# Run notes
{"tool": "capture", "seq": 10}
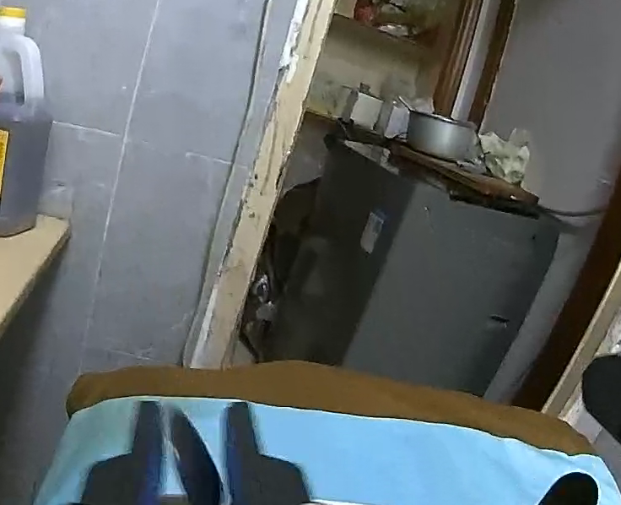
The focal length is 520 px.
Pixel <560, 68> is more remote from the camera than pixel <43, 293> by 0.752 m.
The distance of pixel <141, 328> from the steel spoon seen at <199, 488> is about 0.615 m.
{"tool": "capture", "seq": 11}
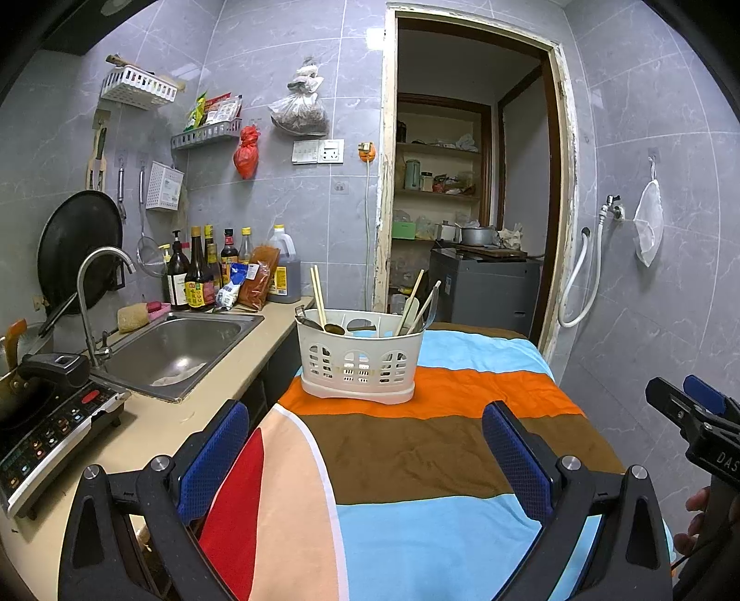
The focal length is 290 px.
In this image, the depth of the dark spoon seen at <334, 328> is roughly 0.412 m.
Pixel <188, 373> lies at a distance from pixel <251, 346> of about 0.245 m.
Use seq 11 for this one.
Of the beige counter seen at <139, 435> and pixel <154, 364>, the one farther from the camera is pixel <154, 364>.
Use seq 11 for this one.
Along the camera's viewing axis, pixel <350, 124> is 0.779 m out.
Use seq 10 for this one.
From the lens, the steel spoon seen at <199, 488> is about 0.109 m away.
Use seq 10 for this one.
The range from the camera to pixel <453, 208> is 1.120 m.
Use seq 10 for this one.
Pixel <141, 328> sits 0.686 m from the camera.
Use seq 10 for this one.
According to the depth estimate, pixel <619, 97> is 1.122 m from the camera.
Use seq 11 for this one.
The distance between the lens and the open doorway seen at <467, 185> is 2.000 m.
